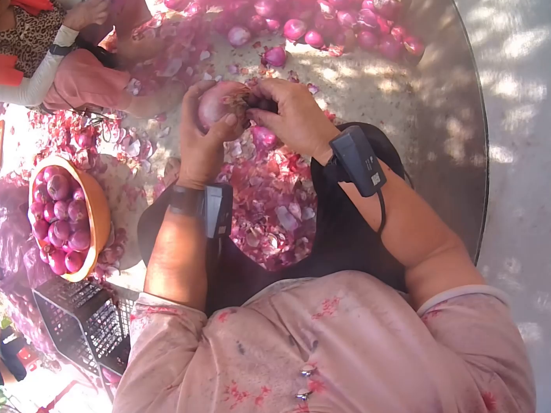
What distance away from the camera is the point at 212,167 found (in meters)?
0.30

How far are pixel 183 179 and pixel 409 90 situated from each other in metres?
0.86

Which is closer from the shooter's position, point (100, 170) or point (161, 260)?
point (161, 260)

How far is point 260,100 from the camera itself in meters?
0.30

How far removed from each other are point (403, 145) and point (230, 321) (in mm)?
800

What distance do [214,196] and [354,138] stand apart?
6.75 inches

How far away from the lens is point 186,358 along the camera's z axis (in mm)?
217

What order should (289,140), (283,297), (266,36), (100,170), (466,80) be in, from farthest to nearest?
(100,170), (266,36), (466,80), (283,297), (289,140)

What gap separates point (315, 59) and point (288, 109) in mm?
643

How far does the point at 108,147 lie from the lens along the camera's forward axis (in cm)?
79.1

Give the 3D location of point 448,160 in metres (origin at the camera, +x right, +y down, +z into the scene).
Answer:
(0.539, -0.138, 0.595)

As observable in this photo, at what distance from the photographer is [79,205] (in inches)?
23.99

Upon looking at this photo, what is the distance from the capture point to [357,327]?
20.6 centimetres

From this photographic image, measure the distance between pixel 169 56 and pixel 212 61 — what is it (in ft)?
0.60

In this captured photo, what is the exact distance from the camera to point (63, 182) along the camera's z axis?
61.2cm

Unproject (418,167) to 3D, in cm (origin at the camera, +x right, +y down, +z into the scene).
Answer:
(52.4, -13.7, 75.9)

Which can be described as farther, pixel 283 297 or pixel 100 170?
pixel 100 170

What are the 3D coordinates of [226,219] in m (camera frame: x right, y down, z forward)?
(-0.061, 0.016, 0.296)

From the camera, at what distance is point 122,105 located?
59.7cm

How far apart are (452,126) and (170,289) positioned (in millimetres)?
820

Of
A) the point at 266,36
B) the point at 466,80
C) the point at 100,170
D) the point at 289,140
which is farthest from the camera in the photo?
the point at 100,170

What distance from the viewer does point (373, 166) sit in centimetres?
22.5
